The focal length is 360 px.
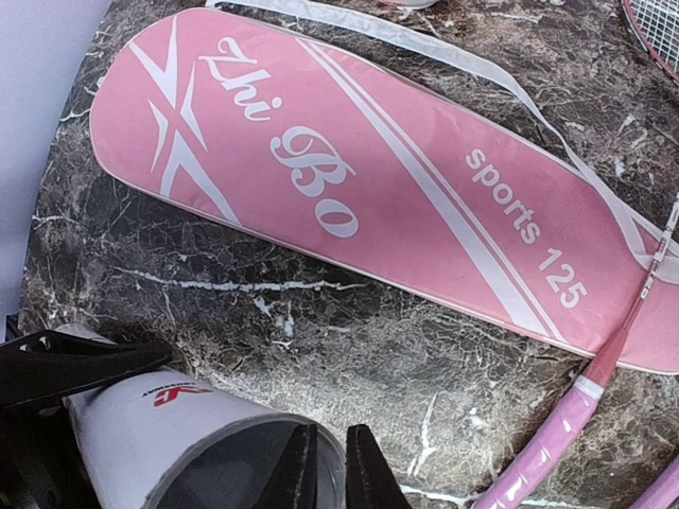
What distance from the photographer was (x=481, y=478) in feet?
0.73

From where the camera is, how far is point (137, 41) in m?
0.36

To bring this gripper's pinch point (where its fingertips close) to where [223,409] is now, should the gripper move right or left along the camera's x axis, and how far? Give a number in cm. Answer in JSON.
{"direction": "left", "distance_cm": 3.0}

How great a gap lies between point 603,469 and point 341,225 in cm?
28.5

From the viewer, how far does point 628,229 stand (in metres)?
0.19

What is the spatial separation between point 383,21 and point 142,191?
29.2 cm

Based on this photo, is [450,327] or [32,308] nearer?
[450,327]

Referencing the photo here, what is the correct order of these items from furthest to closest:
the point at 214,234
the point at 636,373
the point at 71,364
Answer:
the point at 214,234 → the point at 636,373 → the point at 71,364

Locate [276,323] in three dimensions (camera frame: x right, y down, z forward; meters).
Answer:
(-0.043, 0.055, 0.288)

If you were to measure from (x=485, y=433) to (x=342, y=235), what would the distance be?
0.18 metres

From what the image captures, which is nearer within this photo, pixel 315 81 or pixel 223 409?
pixel 223 409

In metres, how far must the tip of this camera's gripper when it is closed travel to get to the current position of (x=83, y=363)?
0.10

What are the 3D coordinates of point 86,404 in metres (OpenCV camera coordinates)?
(-0.101, 0.062, 0.119)

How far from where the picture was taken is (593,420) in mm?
200

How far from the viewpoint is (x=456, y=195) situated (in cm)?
23.8

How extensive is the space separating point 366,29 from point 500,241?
0.21 meters

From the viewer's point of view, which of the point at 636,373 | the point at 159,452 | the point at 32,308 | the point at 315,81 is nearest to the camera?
the point at 159,452

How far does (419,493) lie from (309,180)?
26.1 centimetres

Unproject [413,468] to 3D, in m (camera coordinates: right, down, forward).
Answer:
(0.064, 0.163, 0.241)

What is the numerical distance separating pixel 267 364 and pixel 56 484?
0.19m

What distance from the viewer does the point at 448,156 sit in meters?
0.24

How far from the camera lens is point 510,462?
0.22m

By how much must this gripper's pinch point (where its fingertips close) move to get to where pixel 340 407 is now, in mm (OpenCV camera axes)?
(7, 66, 171)

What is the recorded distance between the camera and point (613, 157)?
0.21m

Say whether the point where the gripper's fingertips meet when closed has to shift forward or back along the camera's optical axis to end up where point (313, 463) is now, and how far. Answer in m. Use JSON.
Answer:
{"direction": "back", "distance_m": 0.021}

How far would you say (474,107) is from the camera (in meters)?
0.25

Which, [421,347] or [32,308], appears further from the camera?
[32,308]
